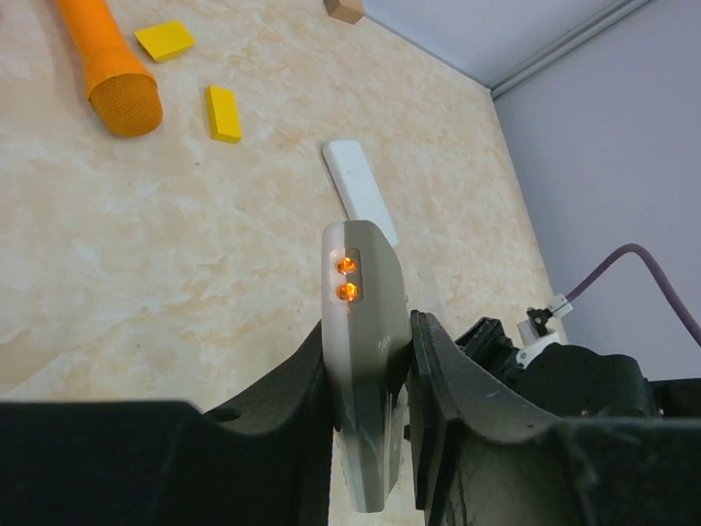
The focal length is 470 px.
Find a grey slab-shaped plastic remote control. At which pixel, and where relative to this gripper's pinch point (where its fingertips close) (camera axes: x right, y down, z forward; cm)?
(363, 285), offset (-0.6, -1.4, -3.2)

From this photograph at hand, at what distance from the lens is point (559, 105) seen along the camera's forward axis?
89.2 centimetres

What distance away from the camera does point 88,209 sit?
1.125 ft

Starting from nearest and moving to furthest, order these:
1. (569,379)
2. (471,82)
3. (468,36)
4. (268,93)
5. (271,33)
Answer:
(569,379)
(268,93)
(271,33)
(468,36)
(471,82)

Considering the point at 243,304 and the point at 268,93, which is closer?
the point at 243,304

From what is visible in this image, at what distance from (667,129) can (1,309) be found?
2.973 ft

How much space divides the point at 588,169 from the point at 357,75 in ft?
1.61

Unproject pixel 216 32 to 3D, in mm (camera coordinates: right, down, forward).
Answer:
(-134, -232, 482)

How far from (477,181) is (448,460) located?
0.73 metres

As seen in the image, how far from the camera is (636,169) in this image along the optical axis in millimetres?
787

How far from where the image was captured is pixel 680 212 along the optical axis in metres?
0.73

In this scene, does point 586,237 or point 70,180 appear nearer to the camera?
point 70,180

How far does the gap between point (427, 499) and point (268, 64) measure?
1.675 ft

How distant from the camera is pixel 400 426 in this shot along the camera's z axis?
0.433 ft

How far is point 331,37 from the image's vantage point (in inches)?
24.30

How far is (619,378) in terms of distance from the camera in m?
0.27

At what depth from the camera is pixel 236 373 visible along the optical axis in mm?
377

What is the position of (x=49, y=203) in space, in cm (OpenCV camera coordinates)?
(-20.0, -4.0, 32.7)
